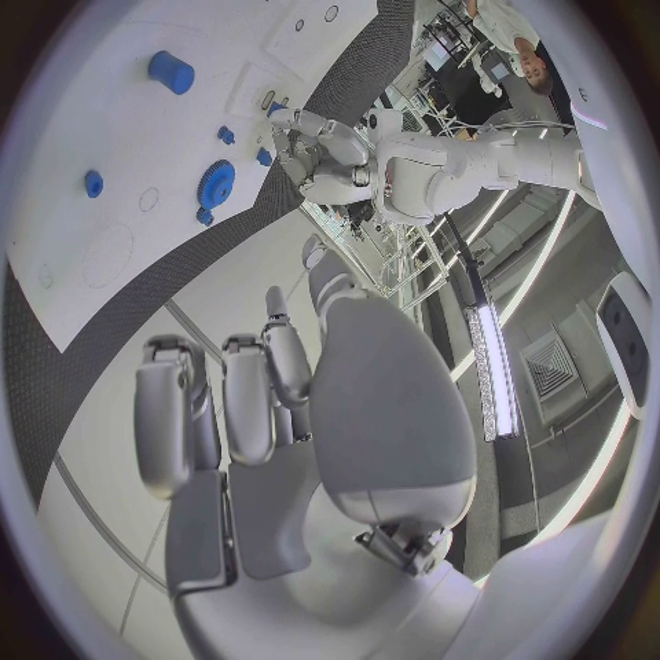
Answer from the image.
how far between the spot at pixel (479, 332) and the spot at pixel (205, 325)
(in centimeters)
132.1cm
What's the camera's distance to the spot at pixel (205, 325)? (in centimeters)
97.0cm
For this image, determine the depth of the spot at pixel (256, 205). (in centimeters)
39.3cm
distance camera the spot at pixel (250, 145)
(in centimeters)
21.3cm
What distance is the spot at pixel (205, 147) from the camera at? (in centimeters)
14.7cm
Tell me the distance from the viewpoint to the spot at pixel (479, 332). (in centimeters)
51.6cm
